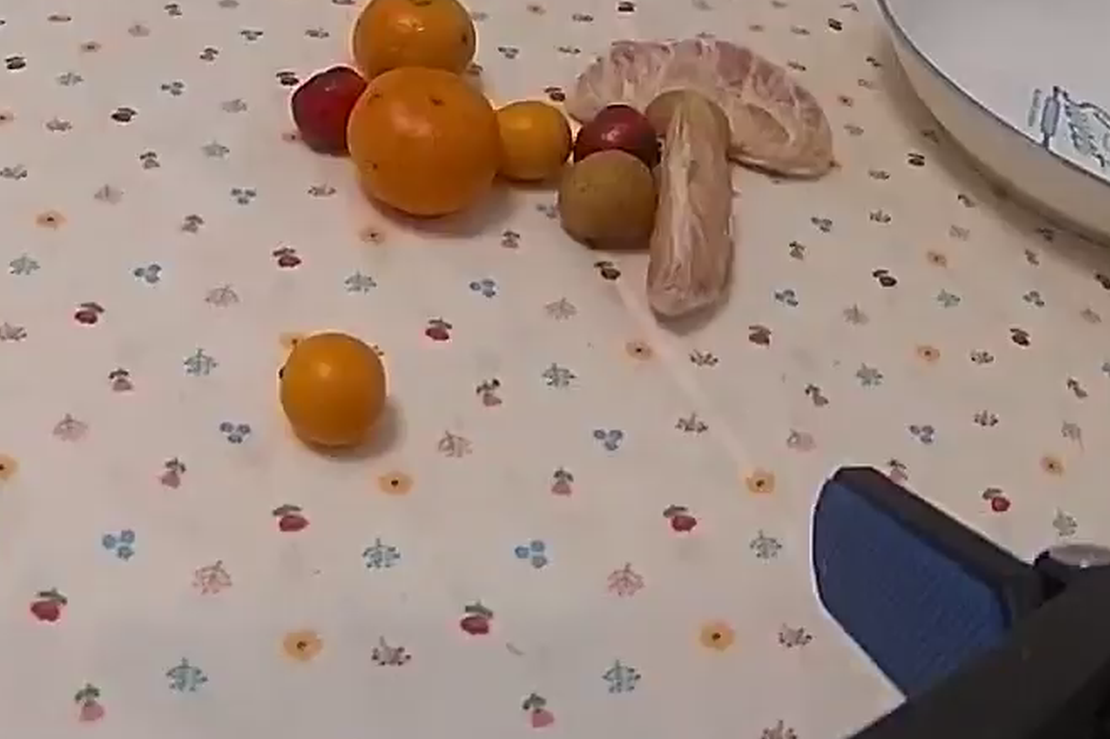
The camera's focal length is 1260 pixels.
Input: What width must the gripper clear to close on the big orange at 422,139, in cm?
Output: 4
Input: I'm wondering how far the brownish-green round fruit at 601,191 is from the red fruit at 319,108. Use cm.
Output: 9
